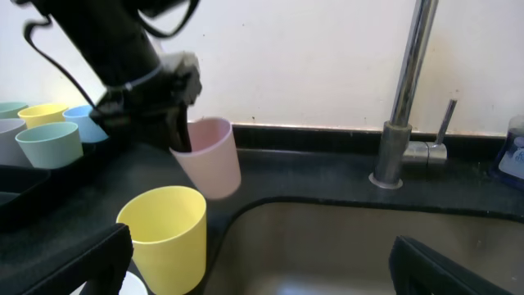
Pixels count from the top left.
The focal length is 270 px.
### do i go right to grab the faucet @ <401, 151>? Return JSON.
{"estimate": true}

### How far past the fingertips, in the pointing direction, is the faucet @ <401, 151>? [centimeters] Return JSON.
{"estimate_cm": 26.1}

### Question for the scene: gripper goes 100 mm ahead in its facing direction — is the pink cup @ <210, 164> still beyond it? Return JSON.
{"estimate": true}

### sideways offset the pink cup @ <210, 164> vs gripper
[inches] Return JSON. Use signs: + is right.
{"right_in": -2.3}

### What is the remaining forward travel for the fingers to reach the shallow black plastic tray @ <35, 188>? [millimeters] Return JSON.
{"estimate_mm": 203}

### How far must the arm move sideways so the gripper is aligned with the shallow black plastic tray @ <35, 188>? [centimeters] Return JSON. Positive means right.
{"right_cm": -29.7}

